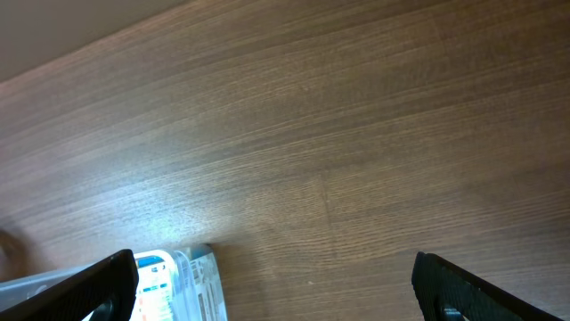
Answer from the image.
### how far is the hand from the container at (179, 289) at the finger tips
8.6 inches

